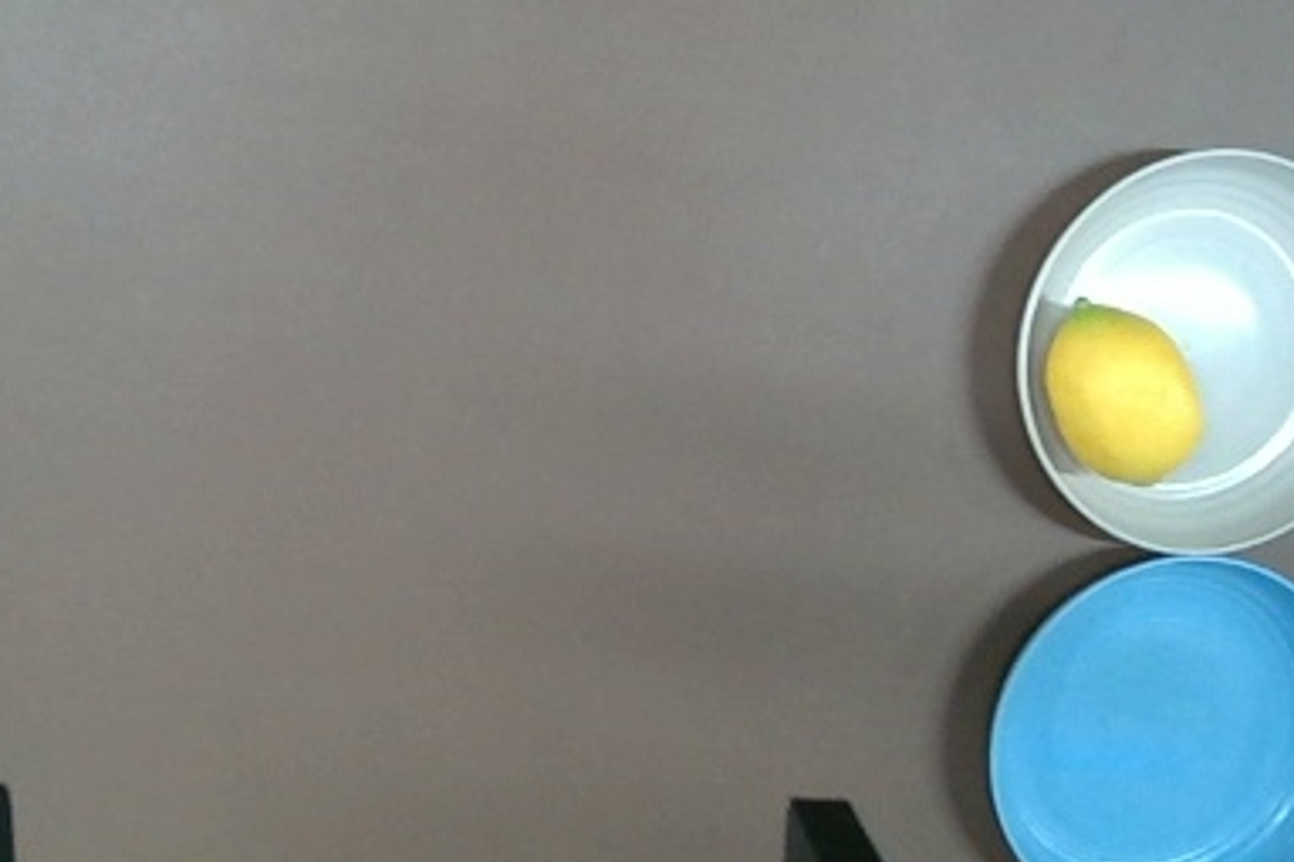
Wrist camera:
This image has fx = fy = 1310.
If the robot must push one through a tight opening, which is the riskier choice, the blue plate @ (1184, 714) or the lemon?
the blue plate
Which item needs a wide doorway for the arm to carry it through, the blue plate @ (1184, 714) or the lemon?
the blue plate
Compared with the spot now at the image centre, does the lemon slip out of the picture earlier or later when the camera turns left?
earlier
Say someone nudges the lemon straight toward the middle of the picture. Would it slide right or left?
left
